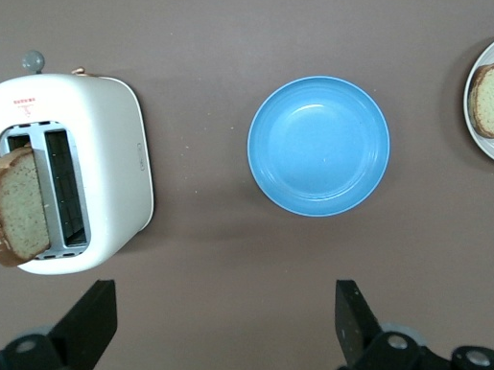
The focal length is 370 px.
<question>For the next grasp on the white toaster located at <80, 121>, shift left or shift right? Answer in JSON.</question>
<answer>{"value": "left"}</answer>
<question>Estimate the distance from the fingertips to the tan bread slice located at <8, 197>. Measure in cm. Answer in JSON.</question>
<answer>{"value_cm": 28.4}</answer>
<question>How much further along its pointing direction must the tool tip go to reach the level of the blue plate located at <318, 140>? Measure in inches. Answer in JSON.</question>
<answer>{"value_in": 14.9}</answer>
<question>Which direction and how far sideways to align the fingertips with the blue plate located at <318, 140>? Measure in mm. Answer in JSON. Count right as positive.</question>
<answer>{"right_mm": 108}</answer>
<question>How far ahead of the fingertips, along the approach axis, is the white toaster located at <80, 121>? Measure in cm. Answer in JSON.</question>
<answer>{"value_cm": 23.4}</answer>
